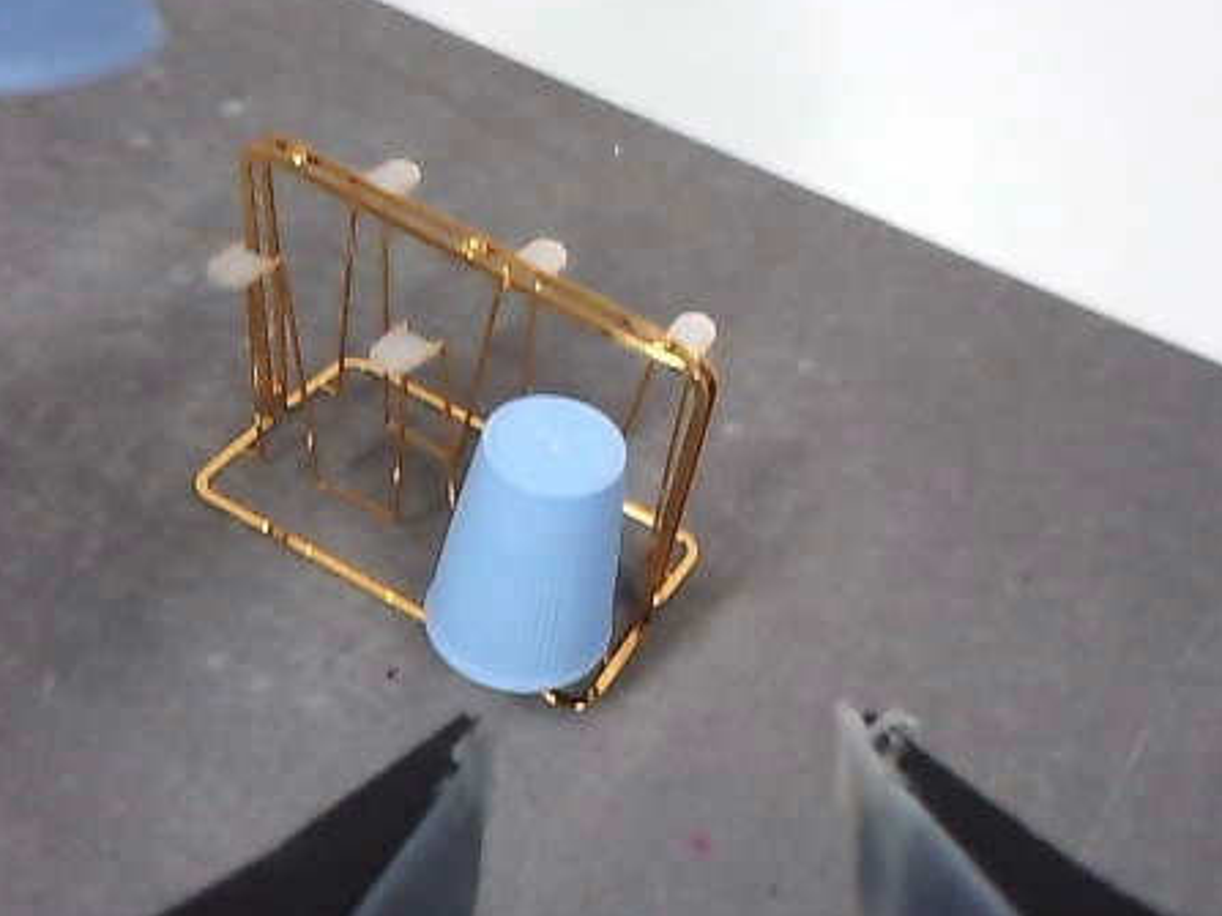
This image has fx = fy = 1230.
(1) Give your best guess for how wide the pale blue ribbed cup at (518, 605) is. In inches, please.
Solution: 2.6 in
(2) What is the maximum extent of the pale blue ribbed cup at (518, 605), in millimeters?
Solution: 126 mm
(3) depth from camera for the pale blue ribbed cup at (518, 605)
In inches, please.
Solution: 19.2 in
